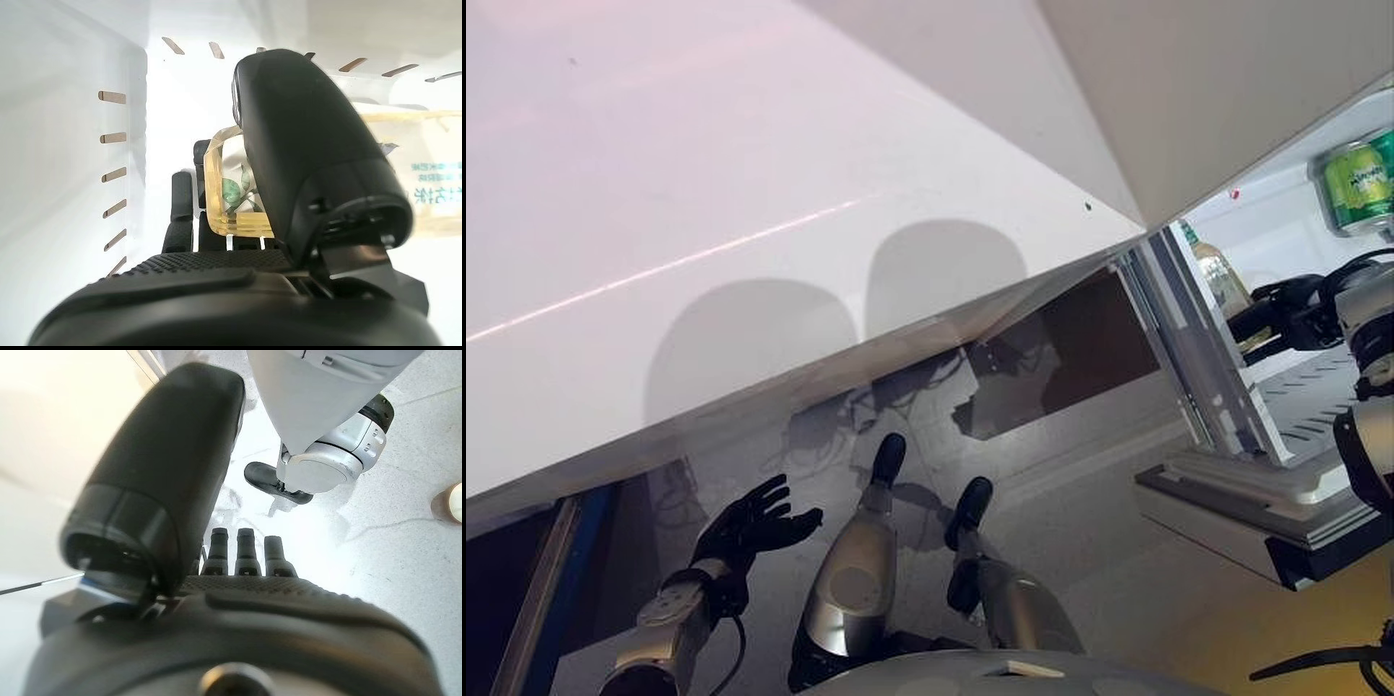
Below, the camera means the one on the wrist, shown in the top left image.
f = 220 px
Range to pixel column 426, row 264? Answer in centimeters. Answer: 18.3
